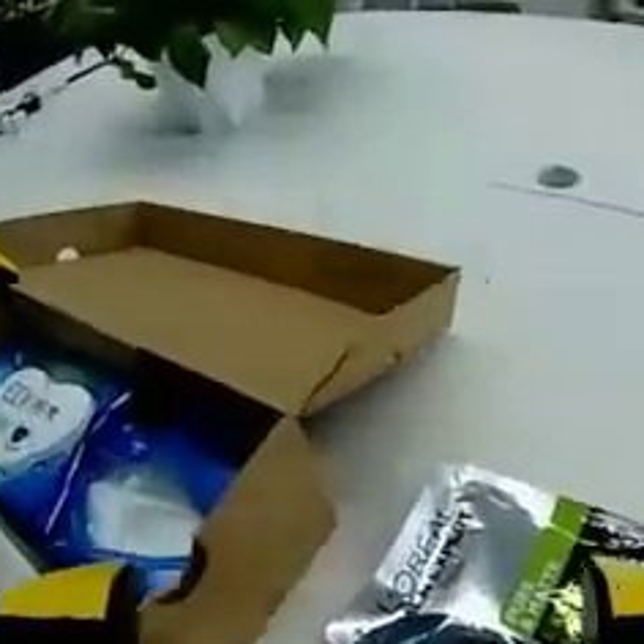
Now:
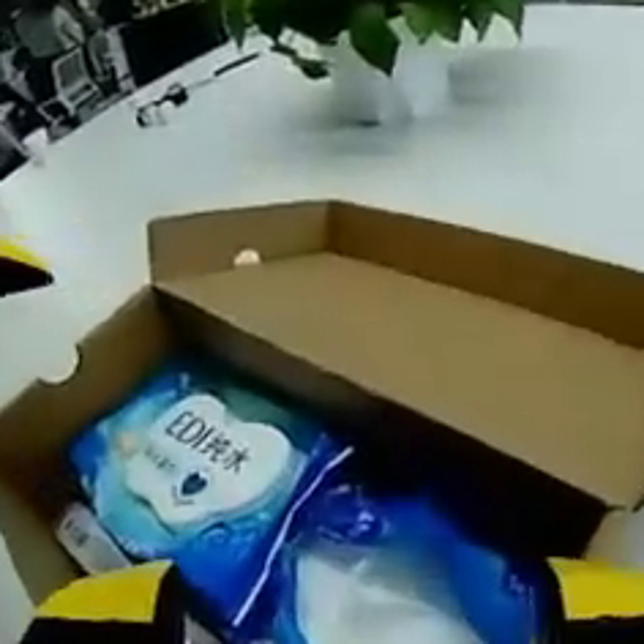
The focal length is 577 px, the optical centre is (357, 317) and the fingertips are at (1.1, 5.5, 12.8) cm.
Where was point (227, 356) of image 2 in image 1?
[51, 335]
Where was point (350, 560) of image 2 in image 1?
[124, 478]
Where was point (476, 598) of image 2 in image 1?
[206, 498]
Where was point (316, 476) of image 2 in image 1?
[102, 416]
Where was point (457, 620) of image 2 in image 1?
[193, 514]
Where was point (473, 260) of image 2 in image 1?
[248, 248]
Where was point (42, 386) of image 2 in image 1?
out of view
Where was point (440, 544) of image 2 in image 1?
[187, 459]
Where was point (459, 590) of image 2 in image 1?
[197, 493]
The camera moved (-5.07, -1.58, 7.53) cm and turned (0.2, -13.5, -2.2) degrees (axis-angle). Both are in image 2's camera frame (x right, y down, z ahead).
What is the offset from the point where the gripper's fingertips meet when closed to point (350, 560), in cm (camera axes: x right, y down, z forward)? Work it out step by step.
In image 1: (124, 478)
Lens distortion: large, but it mostly cancels out here
Corrected for the turn = (124, 478) rotated by (-0.2, 13.5, 2.2) degrees = (265, 464)
Shift in y = 464 − 560 = -96 px
Pixels from centre = 464 − 317 = 147 px
Depth = (focal length × move down − pixels from centre × move ahead) / shift = (577 × (-1.58) − 147 × 7.53) / (-96) = (-911.66 − 1106.91) / (-96) = -2018.57 / (-96) = 21.0 cm
Right of the camera ≈ -0.3 cm
Down from the camera ≈ 9.5 cm
From the fingertips = (right, down, depth) − fingertips = (-0.3, 9.5, 21.0) − (1.1, 5.5, 12.8) = (-1.4, 4.0, 8.2) cm
Between the fingers? no
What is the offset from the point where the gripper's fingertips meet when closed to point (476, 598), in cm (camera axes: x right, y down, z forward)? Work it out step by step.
In image 1: (206, 498)
Lens distortion: too large to triangulate
Depth ≈ 17.5 cm
Right of the camera ≈ 4.0 cm
Down from the camera ≈ 9.5 cm
From the fingertips = (right, down, depth) − fingertips = (4.0, 9.5, 17.5) − (1.1, 5.5, 12.8) = (2.9, 4.0, 4.7) cm
Between the fingers? no
